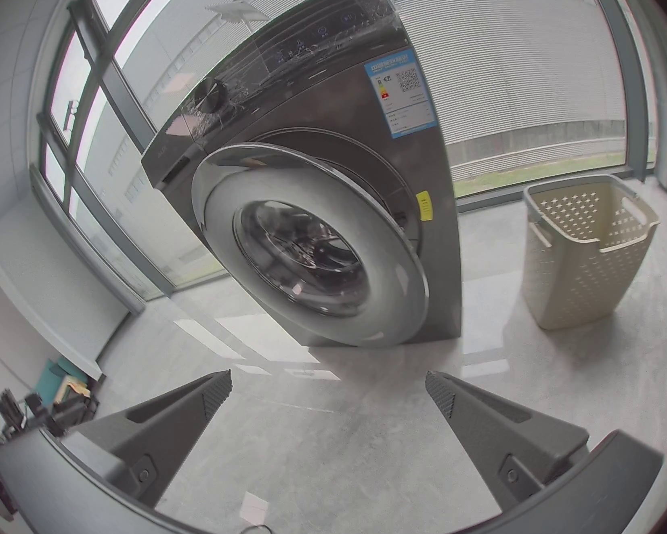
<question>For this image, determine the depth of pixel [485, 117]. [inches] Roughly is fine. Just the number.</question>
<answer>28</answer>
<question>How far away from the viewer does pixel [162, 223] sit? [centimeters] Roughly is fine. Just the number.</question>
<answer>149</answer>
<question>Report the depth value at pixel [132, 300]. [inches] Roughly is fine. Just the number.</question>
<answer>89</answer>
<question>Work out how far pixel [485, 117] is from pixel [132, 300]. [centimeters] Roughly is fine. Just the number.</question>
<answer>410</answer>
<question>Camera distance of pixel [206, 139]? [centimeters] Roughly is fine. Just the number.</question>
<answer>30</answer>
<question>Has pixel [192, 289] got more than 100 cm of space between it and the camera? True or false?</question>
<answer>True.</answer>
